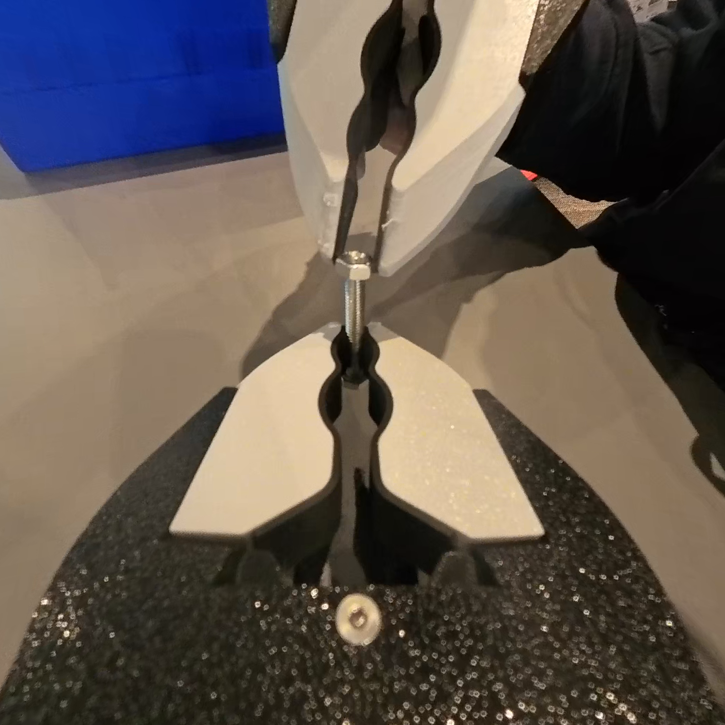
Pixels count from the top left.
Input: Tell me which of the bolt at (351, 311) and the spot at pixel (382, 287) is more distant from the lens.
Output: the spot at pixel (382, 287)
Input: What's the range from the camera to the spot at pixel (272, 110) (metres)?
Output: 0.31 m
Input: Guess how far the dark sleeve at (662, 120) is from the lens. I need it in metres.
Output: 0.23 m
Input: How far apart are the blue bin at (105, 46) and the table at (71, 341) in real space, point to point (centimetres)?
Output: 19 cm
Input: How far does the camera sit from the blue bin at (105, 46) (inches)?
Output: 9 in
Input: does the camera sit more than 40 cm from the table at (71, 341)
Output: nope
